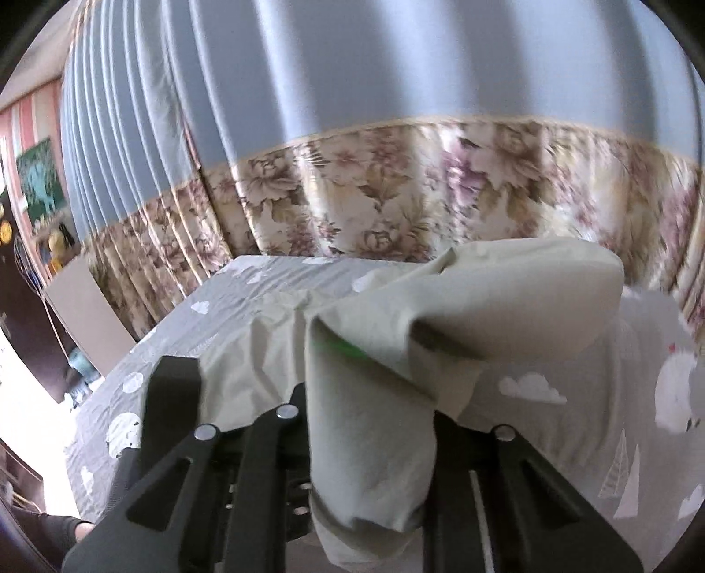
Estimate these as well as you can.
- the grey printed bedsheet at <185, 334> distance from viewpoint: 44.4 cm
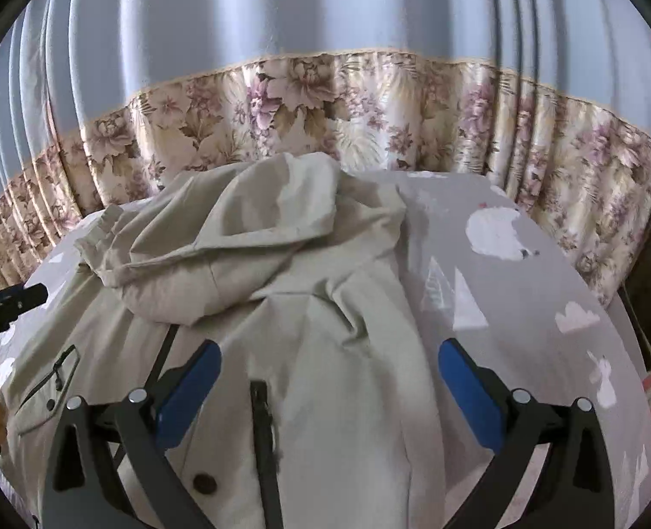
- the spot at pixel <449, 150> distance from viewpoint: 52.6 cm
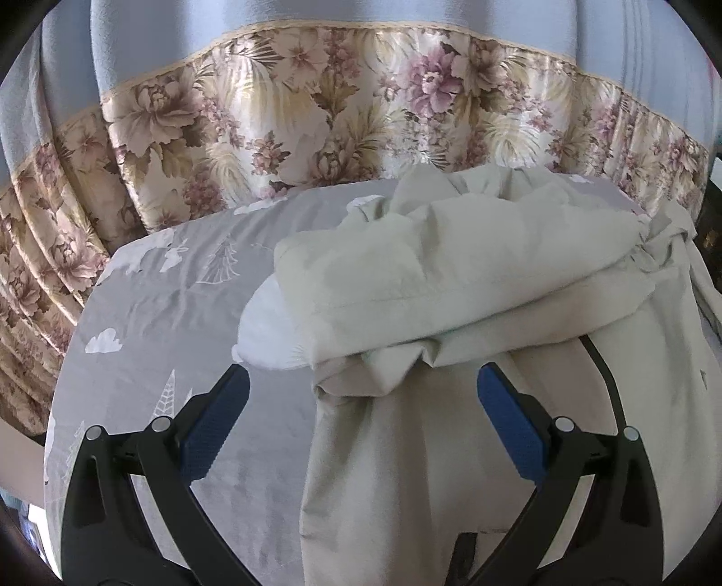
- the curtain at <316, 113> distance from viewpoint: 33.7 cm
